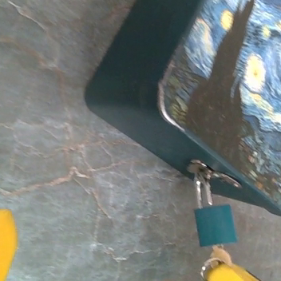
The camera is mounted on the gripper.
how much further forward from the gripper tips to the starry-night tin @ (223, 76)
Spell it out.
Nine centimetres.
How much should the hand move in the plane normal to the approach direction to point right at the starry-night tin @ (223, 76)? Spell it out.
Three centimetres to the right, one centimetre up.
